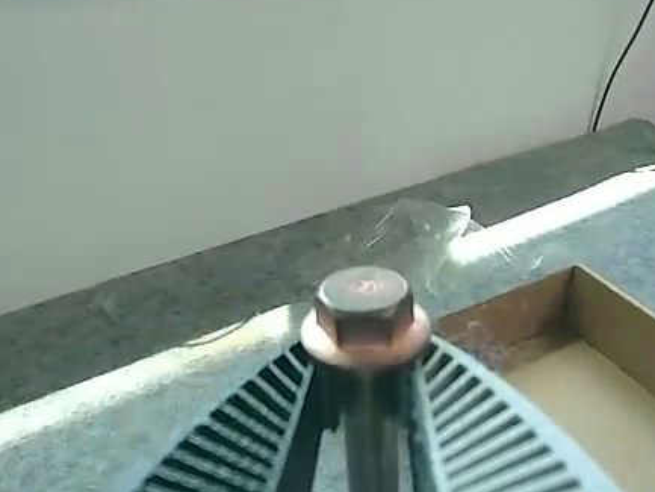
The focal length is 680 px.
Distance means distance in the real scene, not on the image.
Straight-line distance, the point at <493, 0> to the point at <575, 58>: 13.4 centimeters.
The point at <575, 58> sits 65.0 centimeters from the camera.
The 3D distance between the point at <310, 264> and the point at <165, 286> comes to 10.8 centimeters.
